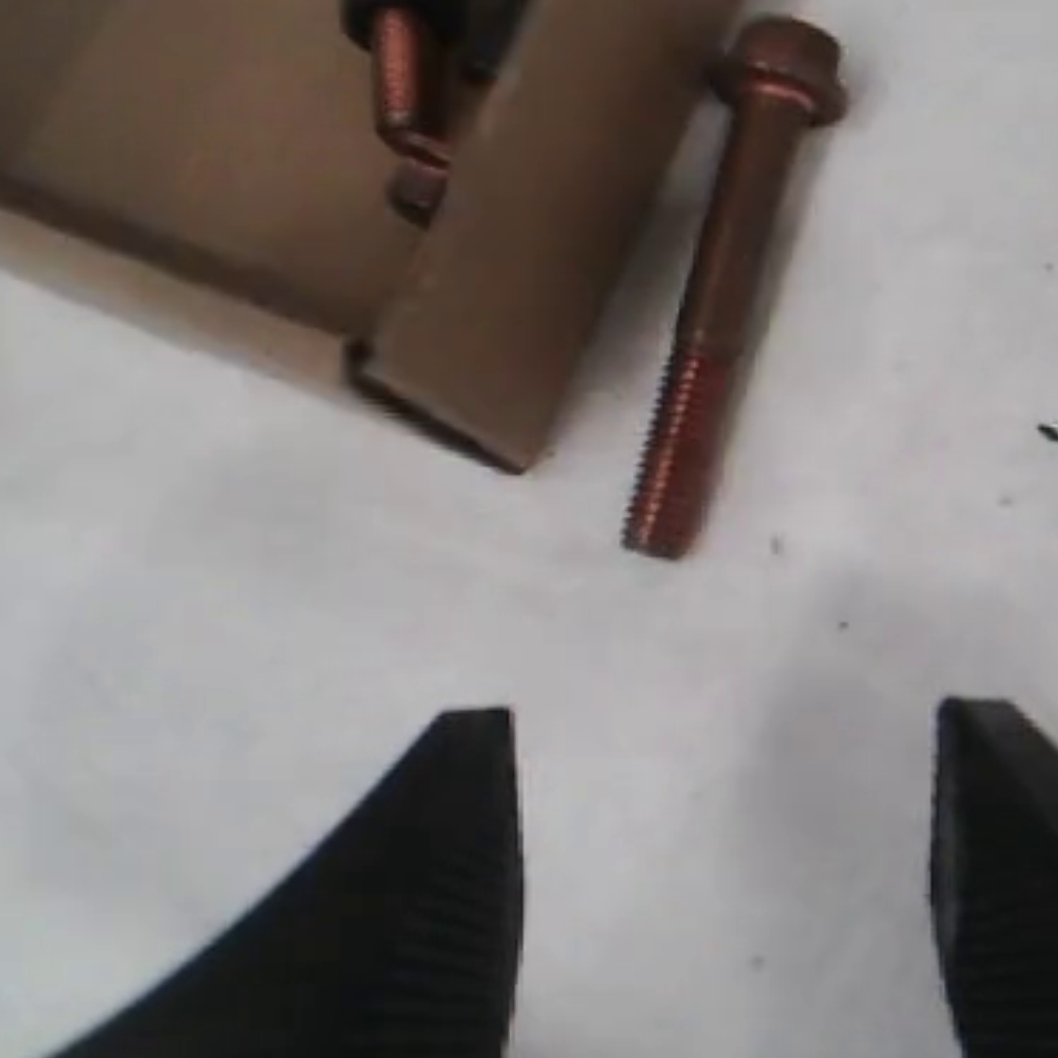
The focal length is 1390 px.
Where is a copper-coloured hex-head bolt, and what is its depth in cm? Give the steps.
Pixel: (779, 89)
Edge pixels: (623, 541), (803, 22)
Span in pixels = sqrt((803 - 623)^2 + (541 - 22)^2) = 549 px
Real span ≈ 7.1 cm
Distance from the camera = focal length * real span / span in pixels = 1390 * 7.1 / 549 = 18.0 cm
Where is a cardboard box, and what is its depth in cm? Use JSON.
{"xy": [74, 18], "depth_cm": 22.8}
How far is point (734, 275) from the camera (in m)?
0.180
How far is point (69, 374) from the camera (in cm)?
21.1
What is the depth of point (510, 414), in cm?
17.4
